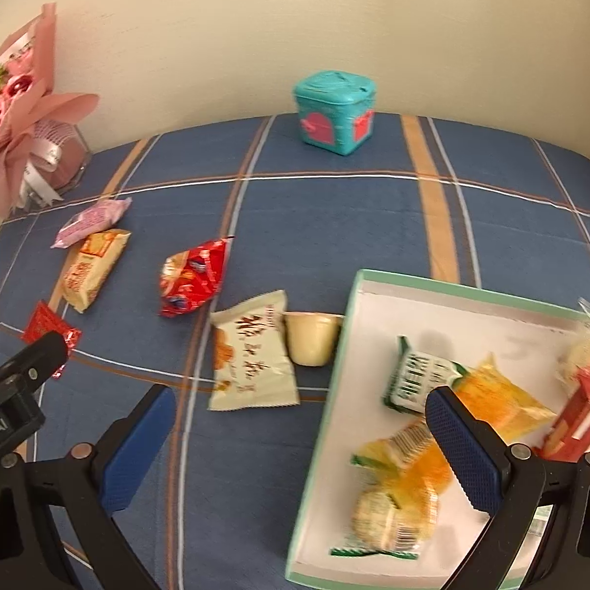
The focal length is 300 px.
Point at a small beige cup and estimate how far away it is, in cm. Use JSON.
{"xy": [311, 338], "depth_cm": 20.4}
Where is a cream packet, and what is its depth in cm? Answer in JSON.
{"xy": [251, 350], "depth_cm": 21.5}
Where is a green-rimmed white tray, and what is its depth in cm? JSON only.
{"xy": [349, 336], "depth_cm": 20.7}
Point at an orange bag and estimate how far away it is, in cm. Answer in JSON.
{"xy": [496, 402], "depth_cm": 12.5}
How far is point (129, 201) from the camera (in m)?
0.325
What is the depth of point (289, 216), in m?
0.288
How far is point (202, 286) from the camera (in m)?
0.229
